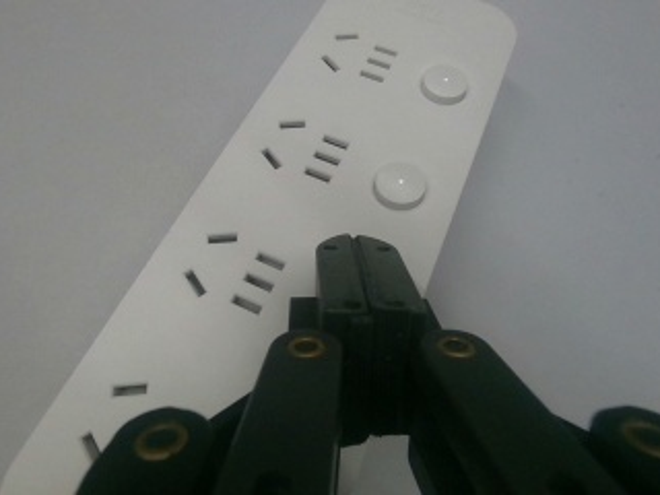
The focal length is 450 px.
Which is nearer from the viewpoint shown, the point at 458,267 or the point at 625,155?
the point at 458,267

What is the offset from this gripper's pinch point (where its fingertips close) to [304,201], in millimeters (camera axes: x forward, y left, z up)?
(11, 9, 19)

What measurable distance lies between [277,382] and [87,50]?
0.609ft

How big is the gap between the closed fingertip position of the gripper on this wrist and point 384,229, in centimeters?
1.9

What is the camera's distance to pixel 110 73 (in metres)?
0.179

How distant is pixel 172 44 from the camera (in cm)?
18.8

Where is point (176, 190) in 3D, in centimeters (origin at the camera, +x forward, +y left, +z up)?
(15.7, 5.5, 2.0)

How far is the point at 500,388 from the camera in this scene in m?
0.063

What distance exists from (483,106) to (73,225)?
0.464 ft

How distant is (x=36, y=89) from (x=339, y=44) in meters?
0.123

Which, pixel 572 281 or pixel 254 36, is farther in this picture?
pixel 254 36

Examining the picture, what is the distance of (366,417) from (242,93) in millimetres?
143

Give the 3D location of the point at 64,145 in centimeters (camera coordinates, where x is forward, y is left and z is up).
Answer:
(16.2, 10.0, 3.8)

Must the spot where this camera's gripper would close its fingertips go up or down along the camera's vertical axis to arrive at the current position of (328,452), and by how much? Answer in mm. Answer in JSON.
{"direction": "down", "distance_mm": 17}

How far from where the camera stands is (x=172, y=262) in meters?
0.112

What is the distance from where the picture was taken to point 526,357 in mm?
142

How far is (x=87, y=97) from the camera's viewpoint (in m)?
0.173

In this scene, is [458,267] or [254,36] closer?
[458,267]

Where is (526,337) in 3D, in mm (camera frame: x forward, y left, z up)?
(145, -62, -28)

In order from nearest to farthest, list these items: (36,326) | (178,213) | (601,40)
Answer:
(36,326) < (178,213) < (601,40)

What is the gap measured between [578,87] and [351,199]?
133 mm

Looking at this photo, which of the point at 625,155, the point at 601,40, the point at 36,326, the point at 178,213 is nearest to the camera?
the point at 36,326

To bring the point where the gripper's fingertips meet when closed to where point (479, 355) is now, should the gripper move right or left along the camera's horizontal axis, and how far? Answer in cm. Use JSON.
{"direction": "right", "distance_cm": 2.1}

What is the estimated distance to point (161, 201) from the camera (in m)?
0.155

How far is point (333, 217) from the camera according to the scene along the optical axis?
0.122 meters

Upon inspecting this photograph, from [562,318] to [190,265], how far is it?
0.117 meters

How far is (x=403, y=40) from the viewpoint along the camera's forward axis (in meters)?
0.155
